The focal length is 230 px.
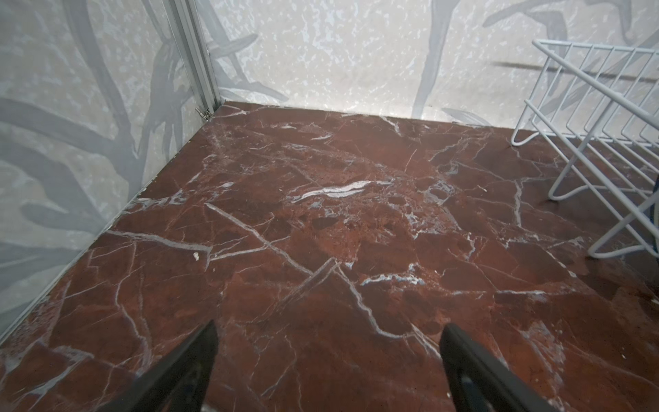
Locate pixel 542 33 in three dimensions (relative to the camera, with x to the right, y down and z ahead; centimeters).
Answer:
(31.3, -23.6, 33.9)

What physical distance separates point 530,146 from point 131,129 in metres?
0.579

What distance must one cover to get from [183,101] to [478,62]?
49.3 cm

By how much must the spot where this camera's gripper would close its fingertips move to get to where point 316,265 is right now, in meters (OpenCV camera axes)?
(-0.011, 0.000, 0.112)

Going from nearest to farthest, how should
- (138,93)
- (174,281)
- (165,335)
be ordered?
(165,335), (174,281), (138,93)

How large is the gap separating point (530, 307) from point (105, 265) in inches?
14.18

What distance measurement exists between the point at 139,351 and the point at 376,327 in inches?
6.60

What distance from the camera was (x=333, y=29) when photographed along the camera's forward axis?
36.3cm

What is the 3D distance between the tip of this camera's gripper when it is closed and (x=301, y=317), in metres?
0.091

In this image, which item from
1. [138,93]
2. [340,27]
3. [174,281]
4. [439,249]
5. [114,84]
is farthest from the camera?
[340,27]

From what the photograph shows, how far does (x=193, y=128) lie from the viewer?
1.396ft

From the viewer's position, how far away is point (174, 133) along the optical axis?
386 mm

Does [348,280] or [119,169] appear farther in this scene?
[119,169]

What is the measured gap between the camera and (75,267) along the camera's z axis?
198 millimetres

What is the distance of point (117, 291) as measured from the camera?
0.186m

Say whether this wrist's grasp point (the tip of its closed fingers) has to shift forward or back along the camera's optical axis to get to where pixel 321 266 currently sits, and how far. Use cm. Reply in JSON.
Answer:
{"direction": "forward", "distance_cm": 11.1}

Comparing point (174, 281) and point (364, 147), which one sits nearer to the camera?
point (174, 281)

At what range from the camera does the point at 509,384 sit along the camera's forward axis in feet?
0.207

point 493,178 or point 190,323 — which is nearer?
point 190,323

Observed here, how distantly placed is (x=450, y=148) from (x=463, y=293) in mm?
217

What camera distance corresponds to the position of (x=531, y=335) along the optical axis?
176mm

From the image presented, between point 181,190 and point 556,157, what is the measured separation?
50.8 centimetres

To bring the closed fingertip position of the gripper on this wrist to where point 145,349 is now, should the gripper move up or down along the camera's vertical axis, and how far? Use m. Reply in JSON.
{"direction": "down", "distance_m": 0.043}

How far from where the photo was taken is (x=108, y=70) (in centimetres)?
27.8

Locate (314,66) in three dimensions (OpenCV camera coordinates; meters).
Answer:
(-0.025, -0.225, 0.399)

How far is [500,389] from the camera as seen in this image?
0.063 meters

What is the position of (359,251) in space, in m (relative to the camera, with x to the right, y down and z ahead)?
(0.029, 0.041, 0.218)
